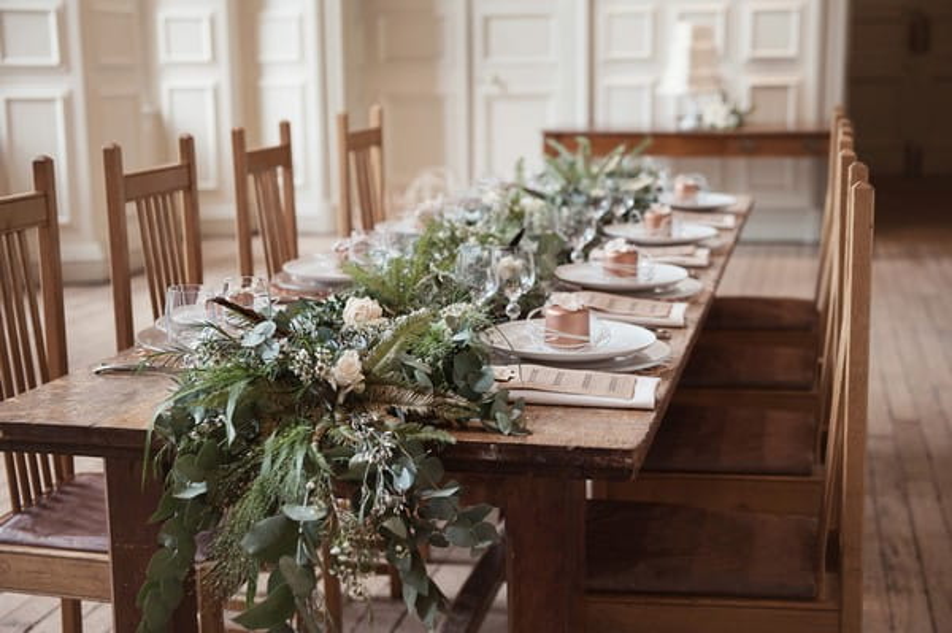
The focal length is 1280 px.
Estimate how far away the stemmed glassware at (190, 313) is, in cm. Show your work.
Edge pixels: (187, 284), (187, 350)
Actual span ≈ 10.2 cm
Apparent span = 350 − 284 = 66 px
Distance = focal length × actual span / apparent span = 1280 × 10.2 / 66 = 197.8 cm
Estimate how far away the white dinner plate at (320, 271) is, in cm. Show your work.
Edge pixels: (282, 267), (351, 278)
Actual span ≈ 15.1 cm
Apparent span = √((351 − 282)² + (278 − 267)²) = 70 px
Distance = focal length × actual span / apparent span = 1280 × 15.1 / 70 = 276.1 cm
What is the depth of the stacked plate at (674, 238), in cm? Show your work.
Edge pixels: (606, 235), (717, 232)
Actual span ≈ 29.9 cm
Apparent span = √((717 − 606)² + (235 − 232)²) = 111 px
Distance = focal length × actual span / apparent span = 1280 × 29.9 / 111 = 344.8 cm
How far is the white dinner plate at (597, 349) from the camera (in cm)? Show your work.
Edge pixels: (490, 343), (656, 336)
Actual span ≈ 27.1 cm
Apparent span = √((656 − 490)² + (343 − 336)²) = 166 px
Distance = focal length × actual span / apparent span = 1280 × 27.1 / 166 = 209.0 cm
